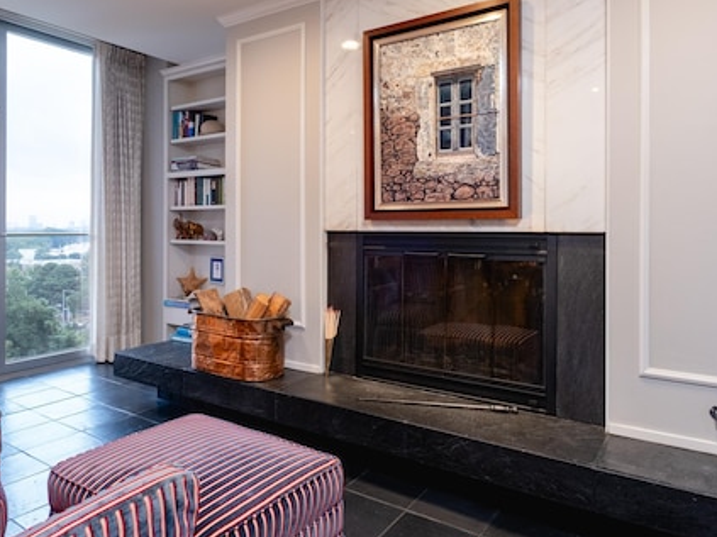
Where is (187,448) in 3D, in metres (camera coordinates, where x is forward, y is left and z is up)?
(1.78, 0.57, -0.60)

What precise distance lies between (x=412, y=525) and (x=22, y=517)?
1600 mm

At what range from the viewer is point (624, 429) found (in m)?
2.26

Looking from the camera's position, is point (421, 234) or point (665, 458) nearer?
point (665, 458)

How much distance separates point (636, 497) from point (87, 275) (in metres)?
4.24

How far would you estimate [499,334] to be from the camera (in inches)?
103

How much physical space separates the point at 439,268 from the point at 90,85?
353 centimetres

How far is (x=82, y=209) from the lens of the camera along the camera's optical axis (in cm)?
440

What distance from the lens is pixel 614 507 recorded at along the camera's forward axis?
1.95 metres

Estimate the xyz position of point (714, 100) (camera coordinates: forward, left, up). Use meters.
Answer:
(2.04, -1.38, 0.65)

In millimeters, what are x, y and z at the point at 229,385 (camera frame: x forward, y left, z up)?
(2966, 722, -648)

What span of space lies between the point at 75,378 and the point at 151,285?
1.05 meters

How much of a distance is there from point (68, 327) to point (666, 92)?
14.8 ft

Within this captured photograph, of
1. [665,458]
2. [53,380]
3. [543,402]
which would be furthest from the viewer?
[53,380]

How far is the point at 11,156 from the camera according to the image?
12.7 ft

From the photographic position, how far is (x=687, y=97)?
208 centimetres

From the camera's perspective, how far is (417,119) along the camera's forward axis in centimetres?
271

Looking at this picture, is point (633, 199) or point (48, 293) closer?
point (633, 199)

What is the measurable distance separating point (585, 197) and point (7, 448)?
3.20 metres

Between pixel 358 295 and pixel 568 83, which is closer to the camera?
pixel 568 83

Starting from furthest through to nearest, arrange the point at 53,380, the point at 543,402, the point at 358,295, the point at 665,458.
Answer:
the point at 53,380, the point at 358,295, the point at 543,402, the point at 665,458

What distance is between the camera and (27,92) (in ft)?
13.0

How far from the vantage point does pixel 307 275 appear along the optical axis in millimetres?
3167
